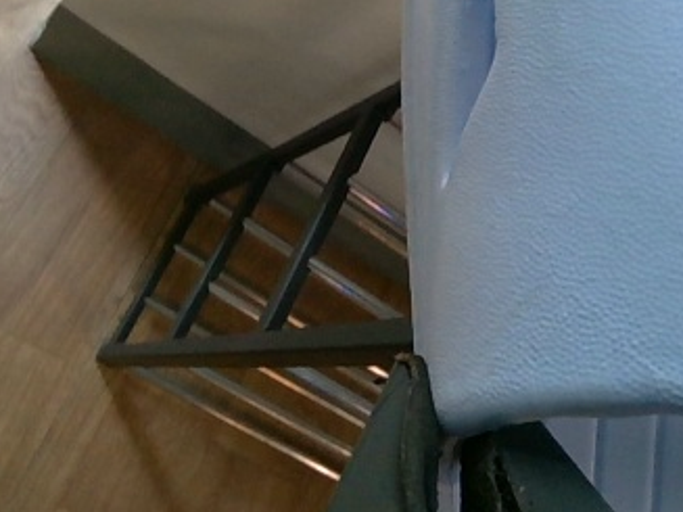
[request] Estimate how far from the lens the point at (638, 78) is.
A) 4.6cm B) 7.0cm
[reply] B)
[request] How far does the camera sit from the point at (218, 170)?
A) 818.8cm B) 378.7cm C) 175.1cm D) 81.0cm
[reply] D)
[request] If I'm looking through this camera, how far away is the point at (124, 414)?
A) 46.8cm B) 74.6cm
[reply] B)
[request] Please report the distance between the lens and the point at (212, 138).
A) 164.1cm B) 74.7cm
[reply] B)
